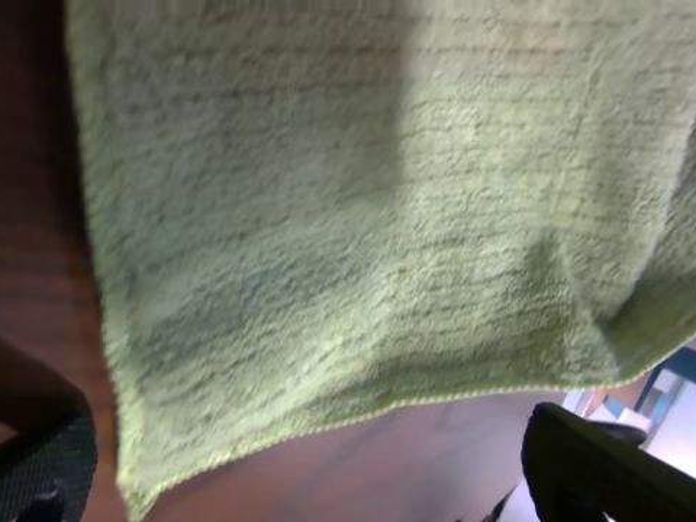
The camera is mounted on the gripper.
| jaw tip to the cloth at (396, 218) distance | 7.2 cm |
